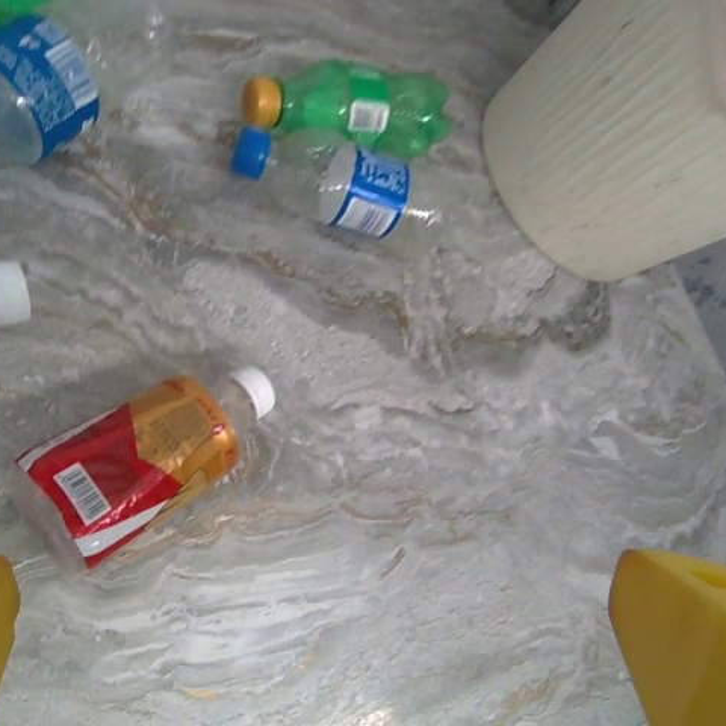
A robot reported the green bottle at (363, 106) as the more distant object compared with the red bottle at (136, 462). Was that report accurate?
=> yes
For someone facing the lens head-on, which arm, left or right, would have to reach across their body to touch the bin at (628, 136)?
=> right
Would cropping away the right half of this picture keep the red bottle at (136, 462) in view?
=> yes
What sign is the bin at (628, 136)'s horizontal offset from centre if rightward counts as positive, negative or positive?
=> positive
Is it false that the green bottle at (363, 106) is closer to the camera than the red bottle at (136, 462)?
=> yes
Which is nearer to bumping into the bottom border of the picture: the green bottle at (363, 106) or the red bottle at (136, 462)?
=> the red bottle
